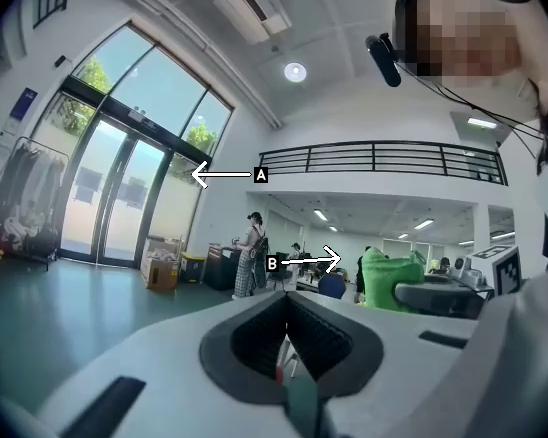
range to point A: 3.20 m.
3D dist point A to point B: 6.05 m.
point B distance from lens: 6.03 m.
